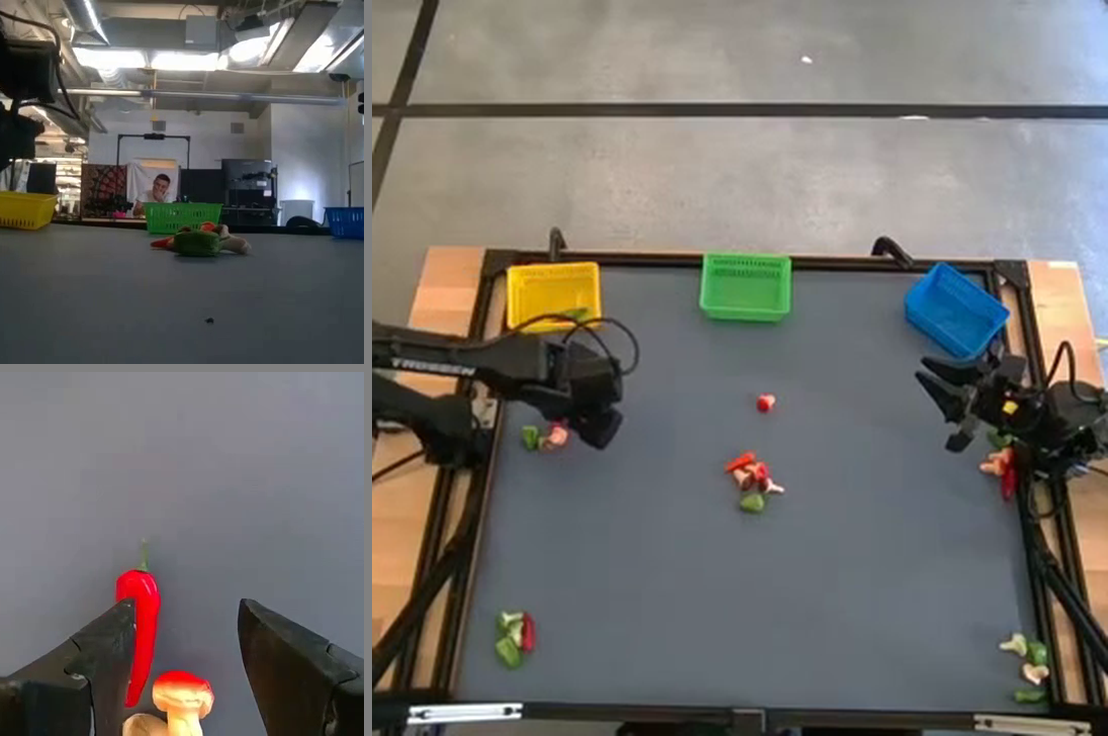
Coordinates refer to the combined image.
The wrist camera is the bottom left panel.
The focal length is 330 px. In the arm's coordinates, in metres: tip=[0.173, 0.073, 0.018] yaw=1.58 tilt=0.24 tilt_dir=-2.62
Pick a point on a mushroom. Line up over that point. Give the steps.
Mushroom: pixel (177, 696)
Spot straight below the gripper: (180, 591)
Error right in the image ≈ 0.000 m
Error up in the image ≈ -0.038 m
Image right, in the arm's axes = (cos(yaw), sin(yaw)) = (cos(1.58), sin(1.58)) = (-0.009, 1.000)
Image up, in the arm's axes = (-sin(yaw), cos(yaw)) = (-1.000, -0.009)
Move = error right * image right + error up * image up = 0.000 * (-0.009, 1.000) + (-0.038) * (-1.000, -0.009) = (0.038, 0.000) m
Target = tip + move = (0.173, 0.073) + (0.038, 0.000) = (0.211, 0.073) m
Length of the move = sqrt(0.038^2 + 0.000^2) = 0.038 m
Lined up already (within 0.02 m)? 0.038 >= 0.02, so no
